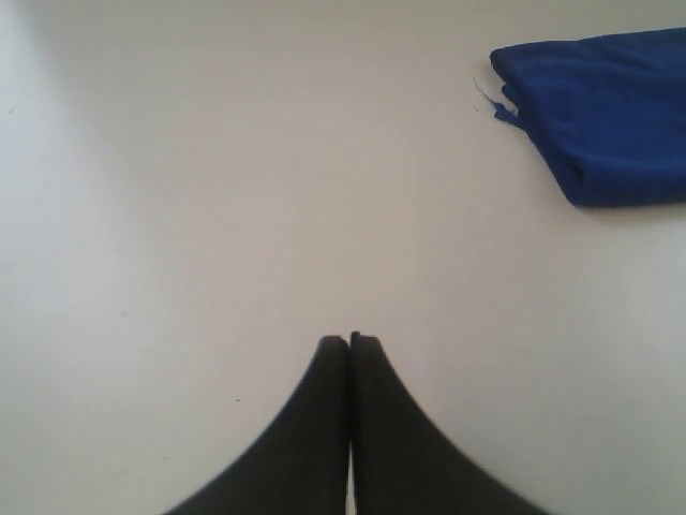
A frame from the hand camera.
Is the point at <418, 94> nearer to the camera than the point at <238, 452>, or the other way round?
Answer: point at <238, 452>
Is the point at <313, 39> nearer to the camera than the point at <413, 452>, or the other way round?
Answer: point at <413, 452>
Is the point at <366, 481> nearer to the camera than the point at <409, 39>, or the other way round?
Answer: point at <366, 481>
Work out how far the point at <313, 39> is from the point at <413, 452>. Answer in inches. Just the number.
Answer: 18.4
